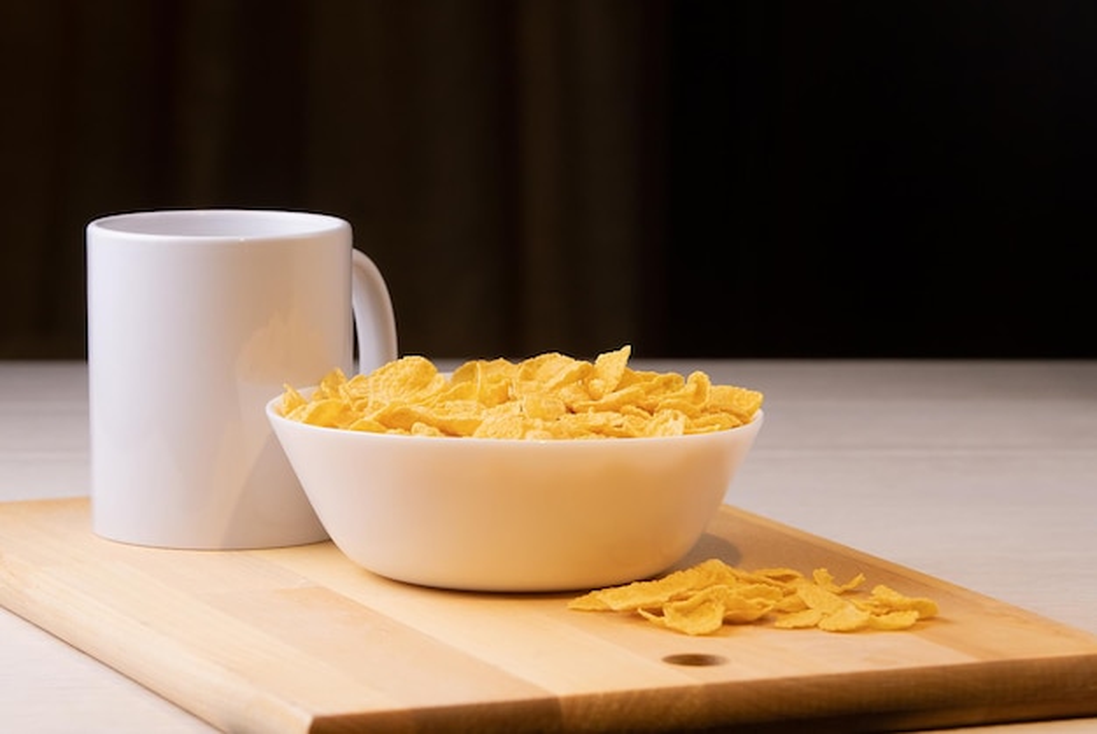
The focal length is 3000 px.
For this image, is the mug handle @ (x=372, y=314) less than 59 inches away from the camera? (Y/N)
Y

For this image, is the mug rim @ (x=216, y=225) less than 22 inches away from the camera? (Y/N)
N

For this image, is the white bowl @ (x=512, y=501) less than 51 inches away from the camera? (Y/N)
Y

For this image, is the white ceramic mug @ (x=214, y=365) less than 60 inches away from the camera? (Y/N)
Y

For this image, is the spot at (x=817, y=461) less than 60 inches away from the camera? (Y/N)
Y

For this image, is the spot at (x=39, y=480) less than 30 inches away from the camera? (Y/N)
N

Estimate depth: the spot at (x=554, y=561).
33.1 inches

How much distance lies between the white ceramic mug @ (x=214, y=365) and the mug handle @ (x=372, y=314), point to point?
2.9 inches

